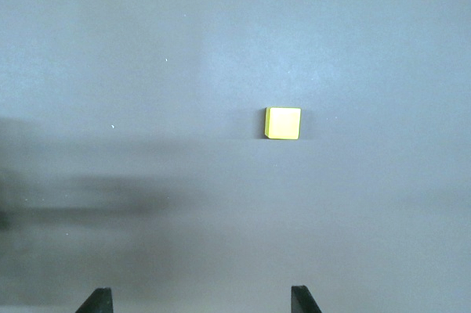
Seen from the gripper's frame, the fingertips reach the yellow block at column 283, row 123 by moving 11.5 cm to the right, 11.6 cm up and 35.1 cm forward.
